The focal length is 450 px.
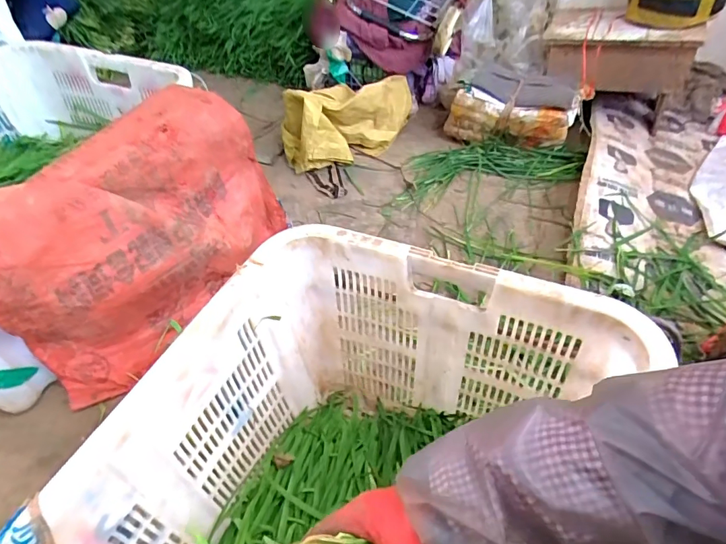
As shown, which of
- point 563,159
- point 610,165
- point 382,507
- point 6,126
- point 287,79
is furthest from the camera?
point 287,79

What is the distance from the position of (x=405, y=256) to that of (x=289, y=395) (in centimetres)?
31.7

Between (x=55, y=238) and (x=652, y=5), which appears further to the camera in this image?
(x=652, y=5)

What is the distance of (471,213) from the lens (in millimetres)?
1255

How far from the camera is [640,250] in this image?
1.043 metres

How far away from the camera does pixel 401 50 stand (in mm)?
1620

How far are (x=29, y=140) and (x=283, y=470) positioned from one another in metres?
1.038

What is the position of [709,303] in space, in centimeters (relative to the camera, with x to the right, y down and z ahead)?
(71.2, 6.6, 93.0)

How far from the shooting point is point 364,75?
1.768 m

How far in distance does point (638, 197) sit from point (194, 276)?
3.563ft

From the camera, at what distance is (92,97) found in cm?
113.3

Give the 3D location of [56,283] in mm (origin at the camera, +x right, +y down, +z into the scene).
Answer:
(-446, 16, 660)

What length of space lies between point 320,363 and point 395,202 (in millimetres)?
661

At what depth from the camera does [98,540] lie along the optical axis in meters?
0.435

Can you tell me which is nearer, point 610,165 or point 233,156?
point 233,156

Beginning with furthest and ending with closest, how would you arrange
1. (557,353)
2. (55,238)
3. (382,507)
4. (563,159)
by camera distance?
(563,159), (55,238), (557,353), (382,507)

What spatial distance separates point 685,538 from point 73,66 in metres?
1.367

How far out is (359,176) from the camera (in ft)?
4.700

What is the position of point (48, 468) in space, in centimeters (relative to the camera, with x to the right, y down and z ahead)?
(-52.0, 32.6, 75.0)

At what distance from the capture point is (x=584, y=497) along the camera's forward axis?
30.7 cm

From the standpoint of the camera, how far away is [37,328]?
2.253 feet

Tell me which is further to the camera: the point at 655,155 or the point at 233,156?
the point at 655,155

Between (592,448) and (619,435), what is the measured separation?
0.022 meters
